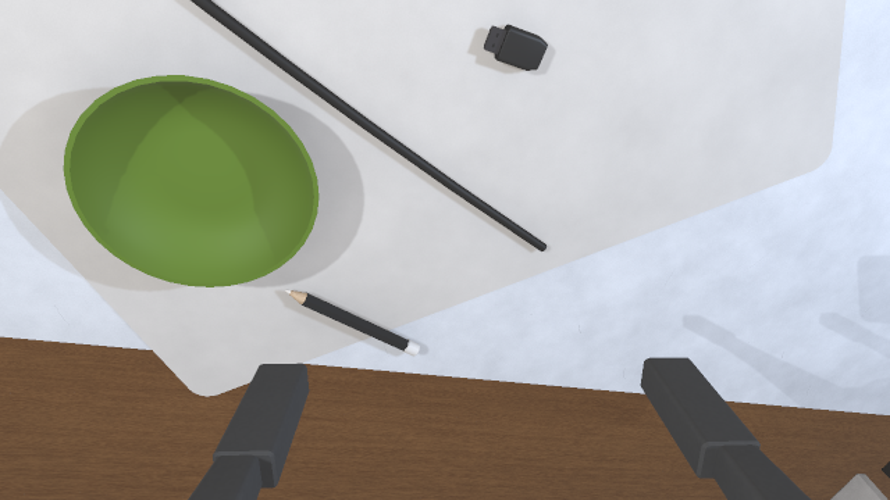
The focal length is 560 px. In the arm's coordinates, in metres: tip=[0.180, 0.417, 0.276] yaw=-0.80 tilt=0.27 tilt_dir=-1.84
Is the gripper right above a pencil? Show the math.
Pencil: pixel (355, 322)
Going straight down, the gripper lands at: (382, 58)
Offset right in the picture ≈ -0.032 m
Offset up in the picture ≈ -0.194 m
Picture right, in the arm's axes = (cos(yaw), sin(yaw)) = (cos(-0.80), sin(-0.80)) = (0.697, -0.717)
Picture up, in the arm's axes = (-sin(yaw), cos(yaw)) = (0.717, 0.697)
Move = offset right × picture right + offset up × picture up = -0.032 × (0.697, -0.717) + (-0.194) × (0.717, 0.697) = (-0.161, -0.112) m
Target = tip + move = (0.180, 0.417) + (-0.161, -0.112) = (0.019, 0.305) m
Length of the move = √((-0.161)² + (-0.112)²) = 0.196 m
Lined up (within 0.02 m)? 0.196 ≥ 0.02, so no
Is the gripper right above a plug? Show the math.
Plug: pixel (516, 47)
Going straight down, the gripper lands at: (382, 58)
Offset right in the picture ≈ 0.079 m
Offset up in the picture ≈ 0.005 m
Picture right, in the arm's axes = (cos(yaw), sin(yaw)) = (cos(-0.80), sin(-0.80)) = (0.697, -0.717)
Picture up, in the arm's axes = (-sin(yaw), cos(yaw)) = (0.717, 0.697)
Move = offset right × picture right + offset up × picture up = 0.079 × (0.697, -0.717) + 0.005 × (0.717, 0.697) = (0.059, -0.053) m
Target = tip + move = (0.180, 0.417) + (0.059, -0.053) = (0.239, 0.364) m
Length of the move = √(0.059² + (-0.053)²) = 0.079 m
Lined up (within 0.02 m)? 0.079 ≥ 0.02, so no
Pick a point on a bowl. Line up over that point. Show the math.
Bowl: pixel (191, 181)
Going straight down, the gripper lands at: (382, 58)
Offset right in the picture ≈ -0.122 m
Offset up in the picture ≈ -0.070 m
Picture right, in the arm's axes = (cos(yaw), sin(yaw)) = (cos(-0.80), sin(-0.80)) = (0.697, -0.717)
Picture up, in the arm's axes = (-sin(yaw), cos(yaw)) = (0.717, 0.697)
Move = offset right × picture right + offset up × picture up = -0.122 × (0.697, -0.717) + (-0.070) × (0.717, 0.697) = (-0.135, 0.039) m
Target = tip + move = (0.180, 0.417) + (-0.135, 0.039) = (0.045, 0.456) m
Length of the move = √((-0.135)² + 0.039²) = 0.141 m
Lined up already (within 0.02 m)? 0.141 ≥ 0.02, so no
